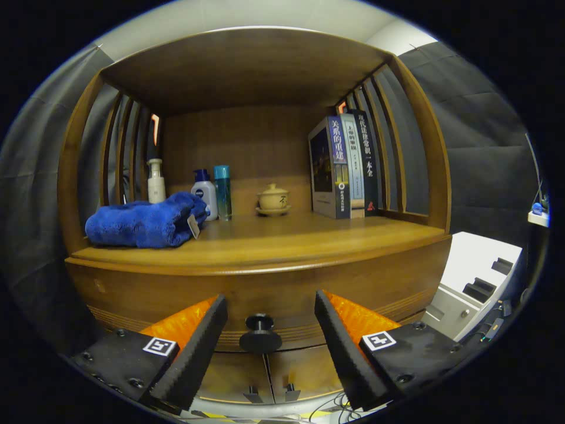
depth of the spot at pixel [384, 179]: 0.329 m
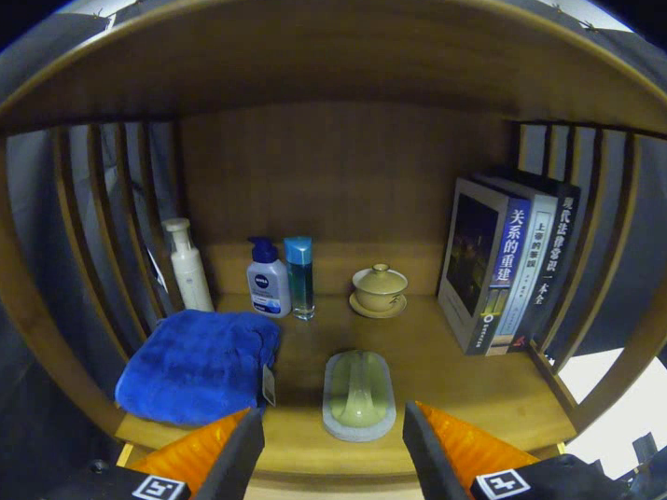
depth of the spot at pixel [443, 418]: 0.111 m
